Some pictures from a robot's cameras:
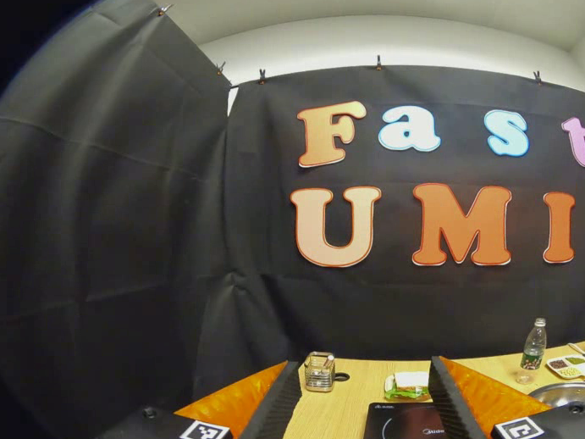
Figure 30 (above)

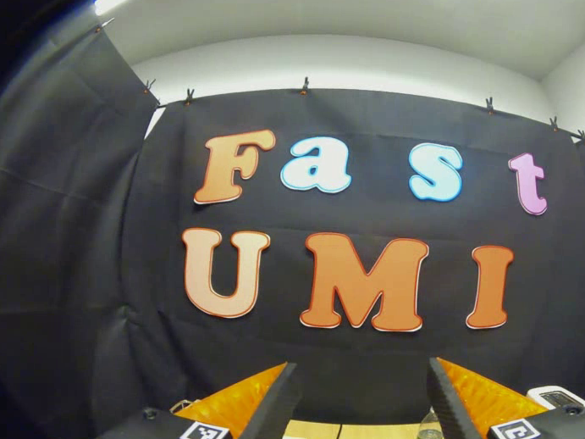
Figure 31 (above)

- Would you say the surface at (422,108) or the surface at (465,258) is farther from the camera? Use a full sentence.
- For the surface at (422,108) versus the surface at (465,258), the deeper object is the surface at (422,108).
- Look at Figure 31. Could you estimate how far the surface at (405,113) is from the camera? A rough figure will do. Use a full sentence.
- The z-distance from the camera to the surface at (405,113) is 833 mm.
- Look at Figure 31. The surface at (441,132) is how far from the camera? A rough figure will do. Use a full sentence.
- The camera sees the surface at (441,132) at a depth of 793 mm.
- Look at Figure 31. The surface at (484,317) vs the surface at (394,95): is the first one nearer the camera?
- Yes
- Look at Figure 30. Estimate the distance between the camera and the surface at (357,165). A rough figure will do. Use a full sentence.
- The distance between the lens and the surface at (357,165) is 916 mm.
